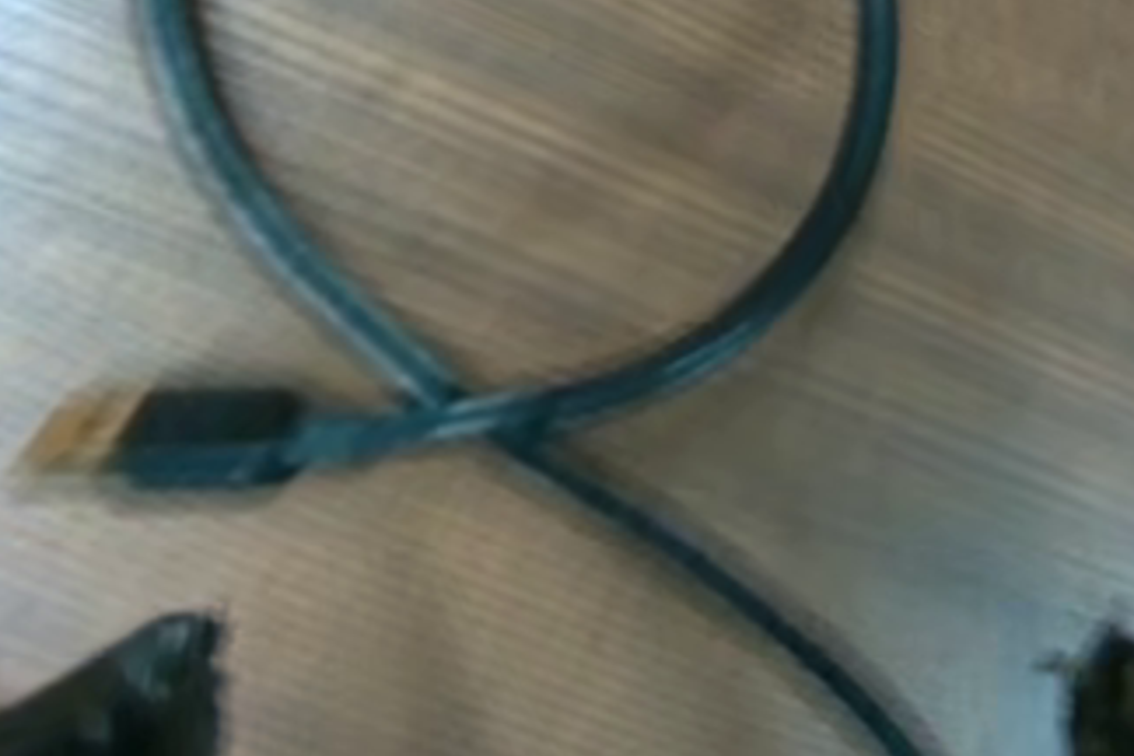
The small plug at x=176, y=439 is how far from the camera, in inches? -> About 5 inches.
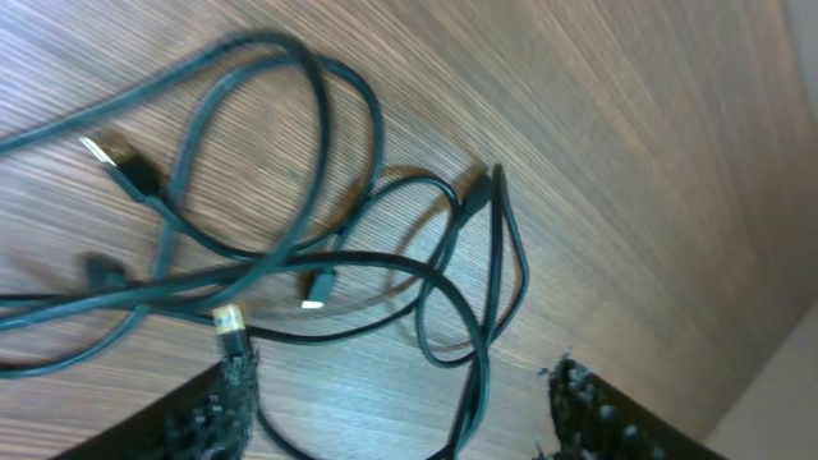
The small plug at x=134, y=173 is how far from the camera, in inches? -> About 7 inches.
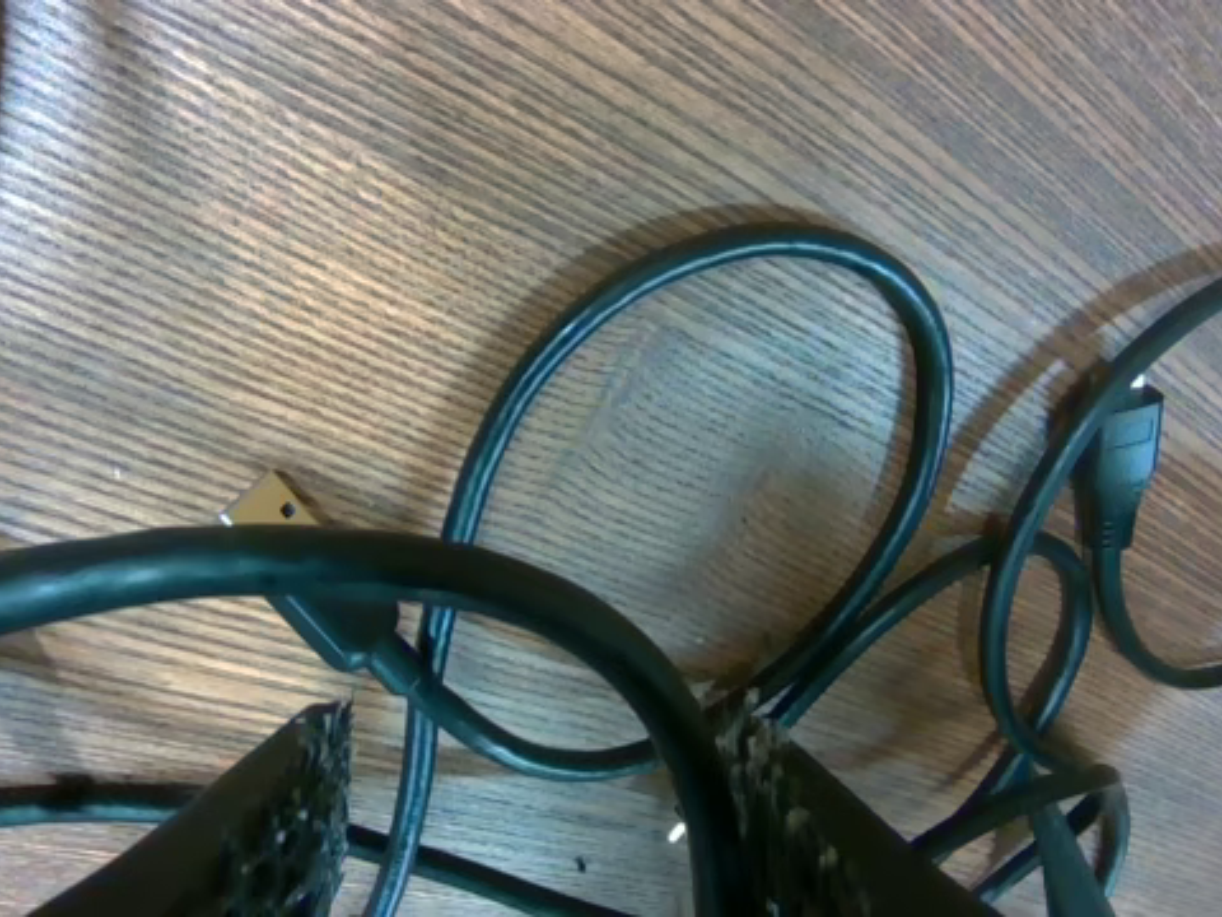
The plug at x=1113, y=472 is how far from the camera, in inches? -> About 7 inches.
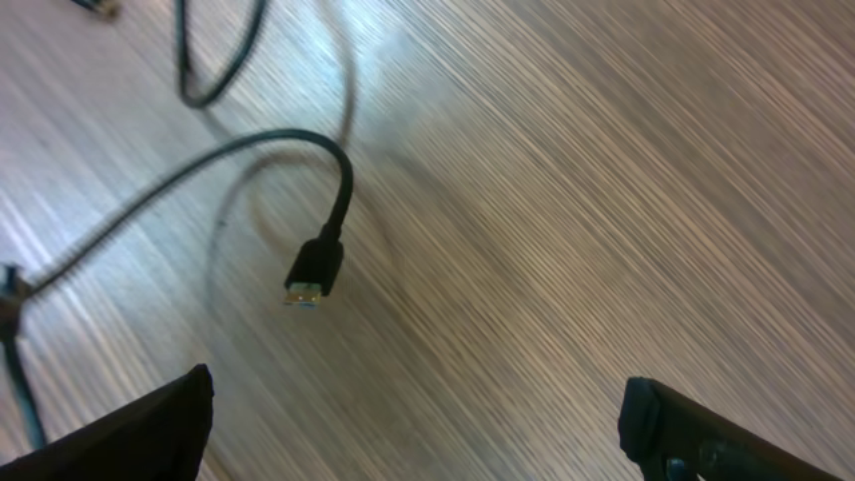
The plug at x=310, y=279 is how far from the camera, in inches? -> About 9 inches.
